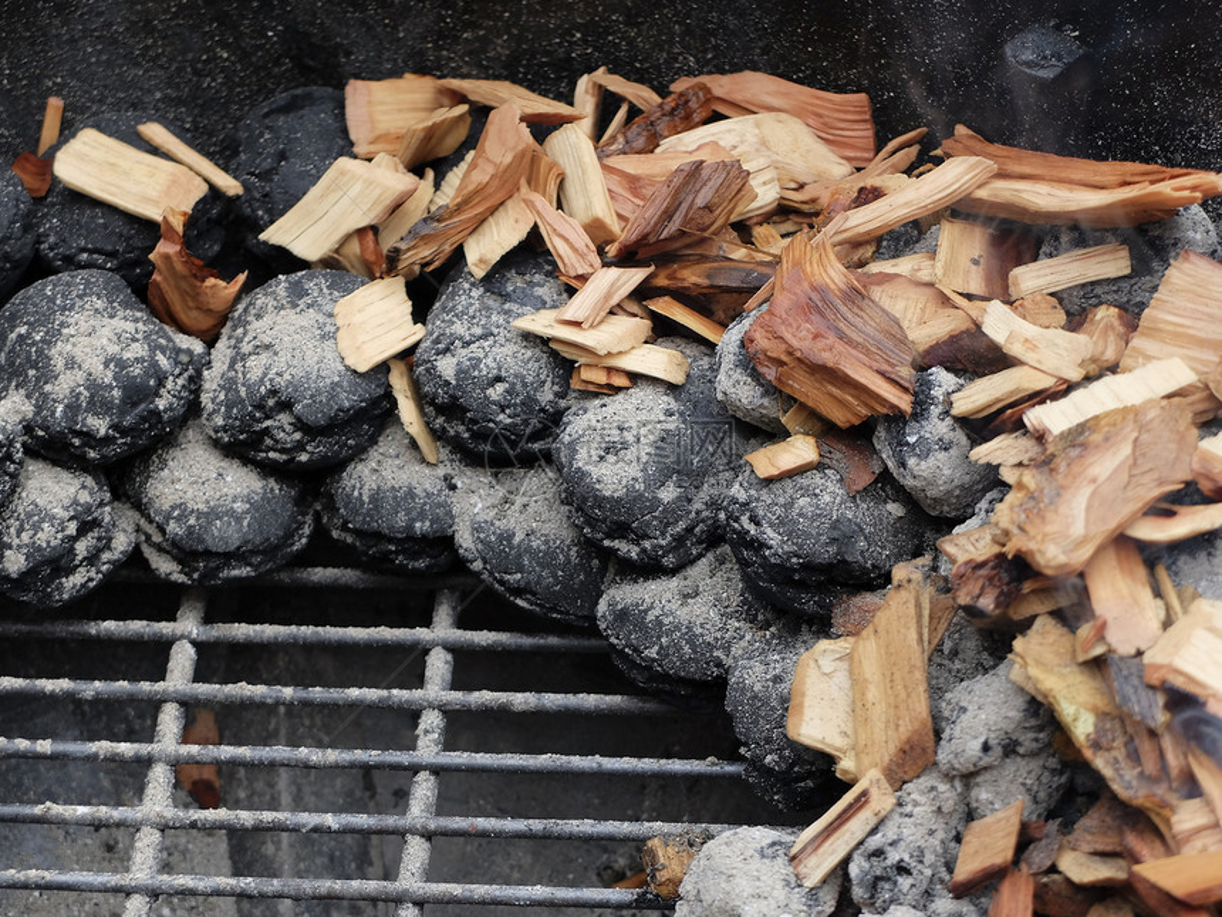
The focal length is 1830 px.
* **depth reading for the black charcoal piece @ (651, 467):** 44.0 cm
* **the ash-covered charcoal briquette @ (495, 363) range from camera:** 45.7 cm
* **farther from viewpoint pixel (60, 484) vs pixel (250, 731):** pixel (250, 731)
